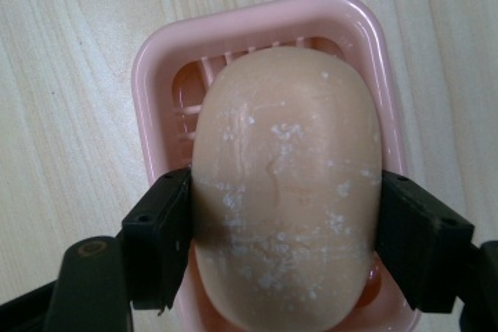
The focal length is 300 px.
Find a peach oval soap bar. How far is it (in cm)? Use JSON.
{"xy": [287, 155], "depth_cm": 7.1}
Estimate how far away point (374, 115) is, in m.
0.079
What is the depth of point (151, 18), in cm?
13.2
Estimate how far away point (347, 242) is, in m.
0.075
